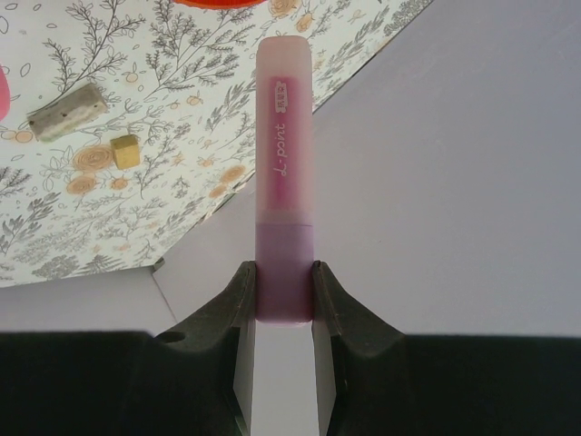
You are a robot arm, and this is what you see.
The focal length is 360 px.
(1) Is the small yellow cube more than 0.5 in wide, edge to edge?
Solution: yes
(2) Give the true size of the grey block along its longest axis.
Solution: Around 2.2 in, longest side.
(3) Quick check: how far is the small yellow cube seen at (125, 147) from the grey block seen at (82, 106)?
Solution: Just about 2.7 in.
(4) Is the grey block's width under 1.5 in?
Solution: yes
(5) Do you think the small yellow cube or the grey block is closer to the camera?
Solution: The grey block is in front.
